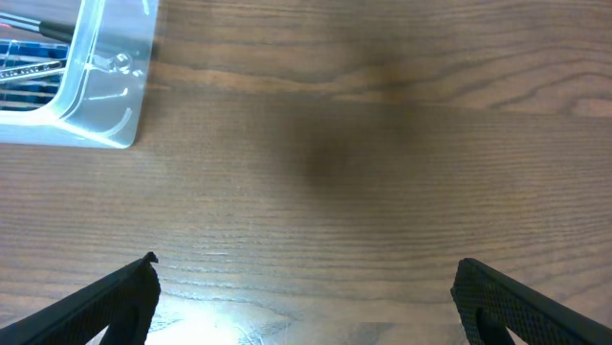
> Give the depth of point (340, 243) relative to the camera. Answer in mm.
approximately 248 millimetres
> Give the depth of point (448, 311) relative to the camera. Answer in mm.
approximately 243 millimetres
> Give the depth of point (98, 179) relative to the camera. Answer in mm.
approximately 246 millimetres
> Give the depth of point (106, 81) relative to the camera. Answer in mm.
approximately 196 millimetres
> Give the depth of point (38, 159) relative to the camera. Answer in mm.
approximately 245 millimetres
> Give the depth of point (59, 62) relative to the camera. Answer in mm.
approximately 243 millimetres
> What's the camera depth reading for point (289, 183) in mm?
approximately 255 millimetres
